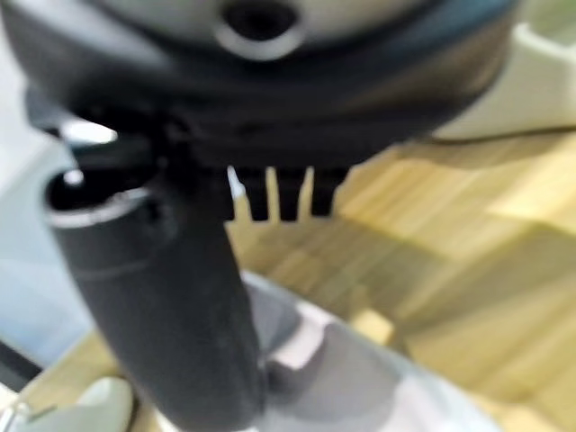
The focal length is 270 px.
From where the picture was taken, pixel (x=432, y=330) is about ten centimetres away.
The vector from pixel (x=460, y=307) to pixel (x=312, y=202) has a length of seven centimetres.
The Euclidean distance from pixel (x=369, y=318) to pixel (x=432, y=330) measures three centimetres.
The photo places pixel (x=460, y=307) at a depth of ten centimetres.
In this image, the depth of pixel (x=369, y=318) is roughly thirteen centimetres.
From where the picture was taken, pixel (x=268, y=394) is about twelve centimetres away.
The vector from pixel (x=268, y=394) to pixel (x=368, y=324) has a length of six centimetres.
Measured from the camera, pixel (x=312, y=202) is twelve centimetres away.
